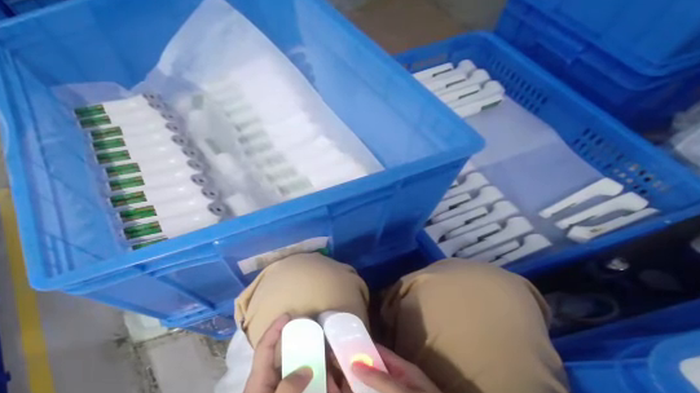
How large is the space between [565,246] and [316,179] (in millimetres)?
423

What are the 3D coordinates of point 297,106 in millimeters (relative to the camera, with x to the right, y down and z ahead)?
(-84, -179, 653)

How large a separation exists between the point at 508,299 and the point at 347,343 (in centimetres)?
16.3

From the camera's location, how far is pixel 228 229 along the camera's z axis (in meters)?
0.32

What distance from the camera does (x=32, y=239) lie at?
306 mm

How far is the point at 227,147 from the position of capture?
2.113 ft

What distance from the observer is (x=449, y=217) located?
2.451ft

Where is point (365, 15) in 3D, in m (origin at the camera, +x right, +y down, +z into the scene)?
(0.028, -0.770, 1.503)

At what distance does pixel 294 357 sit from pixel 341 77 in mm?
451

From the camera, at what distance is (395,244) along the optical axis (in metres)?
0.60

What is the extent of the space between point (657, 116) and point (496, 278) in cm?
97.8

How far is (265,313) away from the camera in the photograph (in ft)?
1.26

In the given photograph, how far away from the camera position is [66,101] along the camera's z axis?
2.081 ft

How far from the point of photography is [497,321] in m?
0.38

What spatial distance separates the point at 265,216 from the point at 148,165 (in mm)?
345

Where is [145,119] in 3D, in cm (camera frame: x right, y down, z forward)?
(-32.4, -16.3, 62.5)

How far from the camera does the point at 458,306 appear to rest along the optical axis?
0.40 meters
